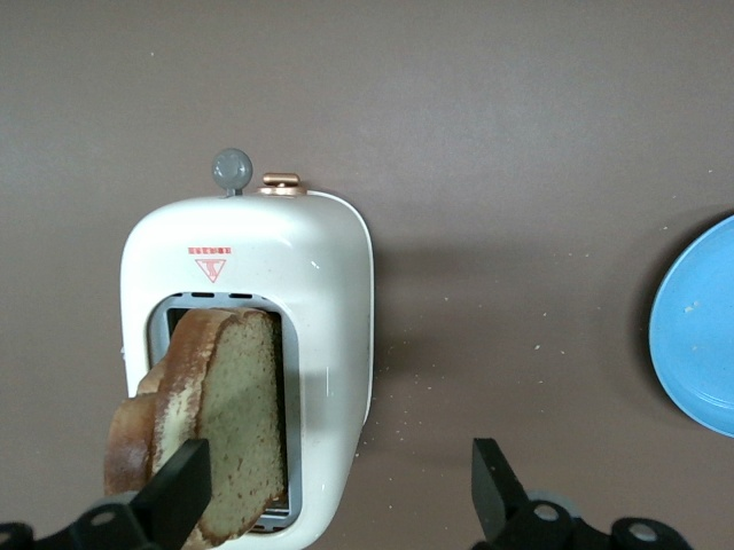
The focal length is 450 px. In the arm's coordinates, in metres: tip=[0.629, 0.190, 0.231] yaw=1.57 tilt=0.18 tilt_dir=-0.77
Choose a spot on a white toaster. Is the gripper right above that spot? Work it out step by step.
White toaster: at (303, 285)
Where the gripper would land: (392, 291)
Gap right in the picture ≈ -0.035 m
Gap up in the picture ≈ 0.043 m
Picture right, in the arm's axes = (cos(yaw), sin(yaw)) = (cos(1.57), sin(1.57)) = (0.001, 1.000)
Picture up, in the arm's axes = (-sin(yaw), cos(yaw)) = (-1.000, 0.001)
Move = gap right × picture right + gap up × picture up = -0.035 × (0.001, 1.000) + 0.043 × (-1.000, 0.001) = (-0.043, -0.035) m
Target = tip + move = (0.629, 0.190) + (-0.043, -0.035) = (0.586, 0.155) m
Distance to move = √((-0.043)² + (-0.035)²) = 0.055 m
Lined up (within 0.02 m)? 0.055 ≥ 0.02, so no
